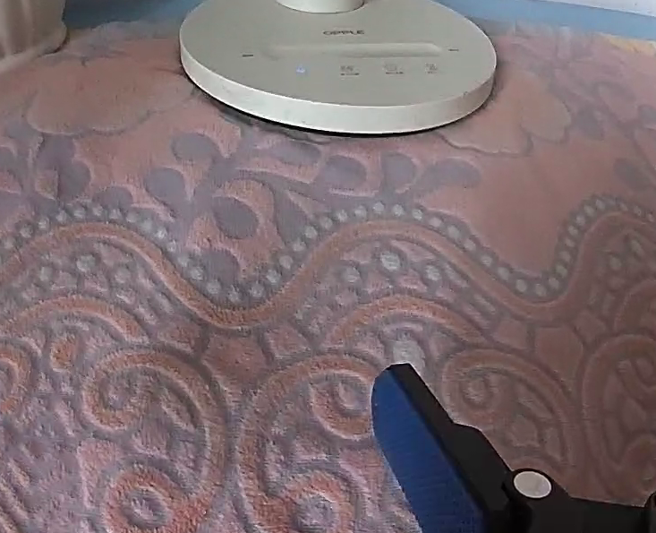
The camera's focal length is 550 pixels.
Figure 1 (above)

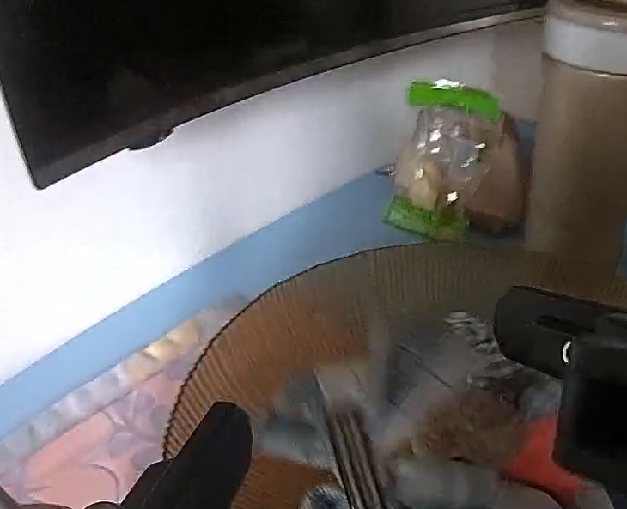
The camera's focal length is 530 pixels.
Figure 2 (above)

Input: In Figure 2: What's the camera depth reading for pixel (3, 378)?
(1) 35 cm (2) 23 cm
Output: (1)
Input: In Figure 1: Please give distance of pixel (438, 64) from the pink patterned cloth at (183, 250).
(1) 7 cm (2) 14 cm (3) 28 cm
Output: (2)
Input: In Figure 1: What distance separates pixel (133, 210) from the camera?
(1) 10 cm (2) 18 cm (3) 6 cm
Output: (2)
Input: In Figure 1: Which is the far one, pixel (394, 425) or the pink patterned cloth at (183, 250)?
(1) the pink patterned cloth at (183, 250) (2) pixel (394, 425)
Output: (1)
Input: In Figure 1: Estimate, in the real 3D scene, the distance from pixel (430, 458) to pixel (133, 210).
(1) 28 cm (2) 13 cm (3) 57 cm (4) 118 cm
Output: (2)
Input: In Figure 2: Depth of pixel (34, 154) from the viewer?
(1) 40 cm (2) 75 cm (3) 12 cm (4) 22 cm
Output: (4)
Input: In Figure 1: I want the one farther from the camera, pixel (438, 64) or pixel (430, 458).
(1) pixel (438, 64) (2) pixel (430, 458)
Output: (1)
